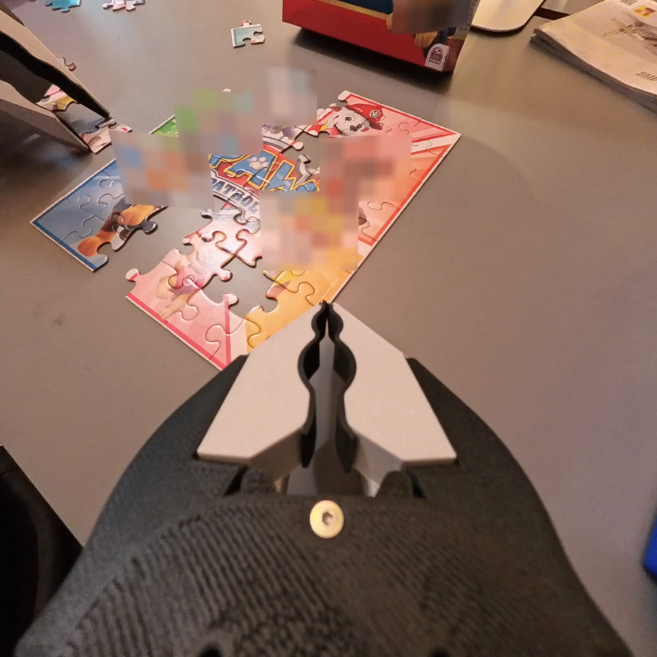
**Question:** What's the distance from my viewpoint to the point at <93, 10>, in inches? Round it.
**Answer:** It's 13 in away.

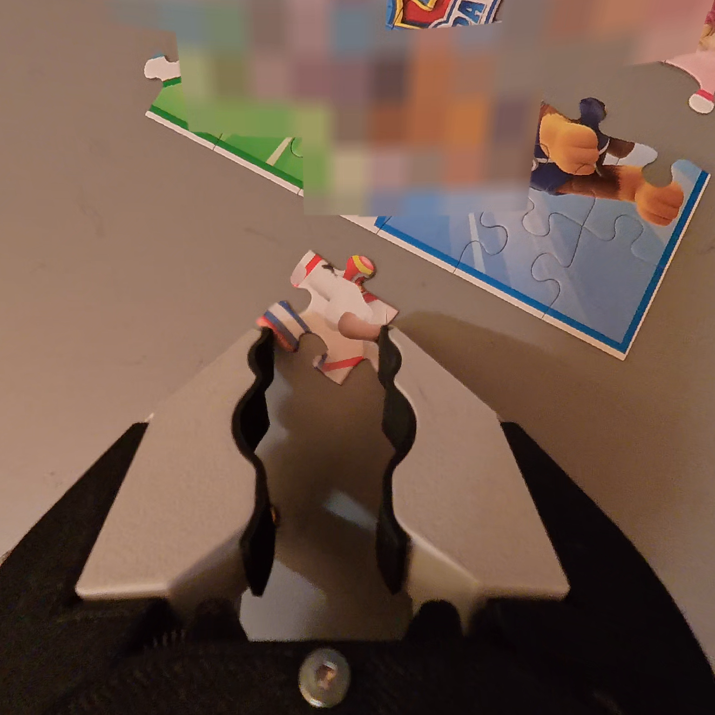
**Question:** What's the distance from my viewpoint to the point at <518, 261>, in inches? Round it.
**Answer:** It's 6 in away.

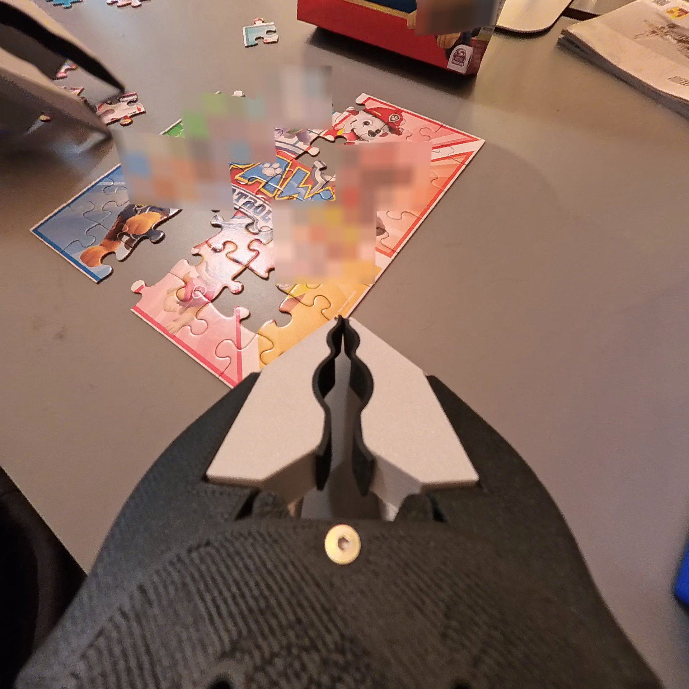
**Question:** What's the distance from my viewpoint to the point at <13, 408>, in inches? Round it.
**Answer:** It's 6 in away.

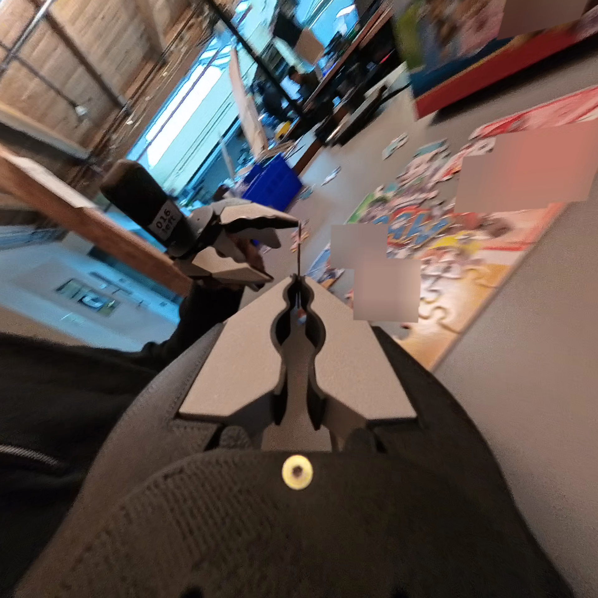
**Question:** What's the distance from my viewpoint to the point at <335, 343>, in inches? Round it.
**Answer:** It's 3 in away.

